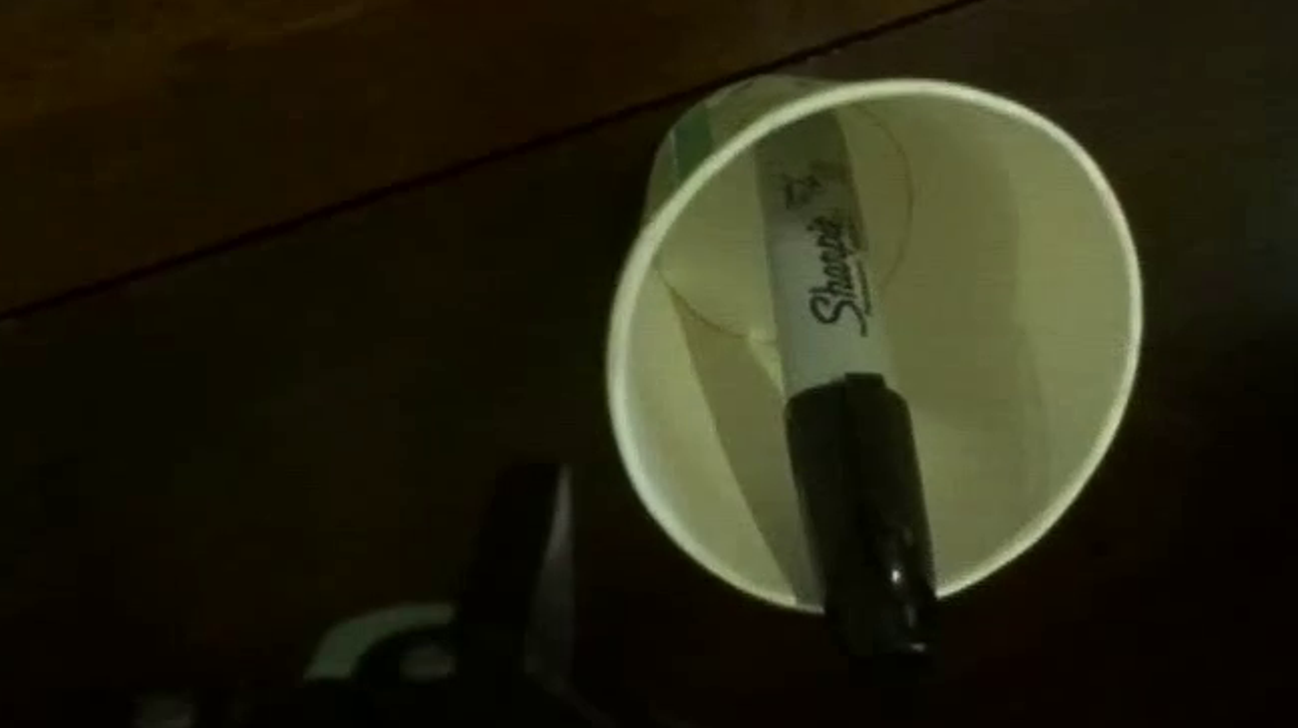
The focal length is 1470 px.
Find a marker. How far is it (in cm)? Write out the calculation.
Location: (853, 452)
Edges: (788, 400), (890, 381)
Apparent size = sqrt((890 - 788)^2 + (400 - 381)^2) = 104 px
Real size ≈ 1.8 cm
Distance from the camera = focal length * real size / apparent size = 1470 * 1.8 / 104 = 25.4 cm
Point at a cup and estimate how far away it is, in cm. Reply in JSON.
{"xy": [1004, 271], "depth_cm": 28.2}
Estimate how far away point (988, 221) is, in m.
0.289
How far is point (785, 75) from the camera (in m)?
0.329
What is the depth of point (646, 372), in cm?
26.2
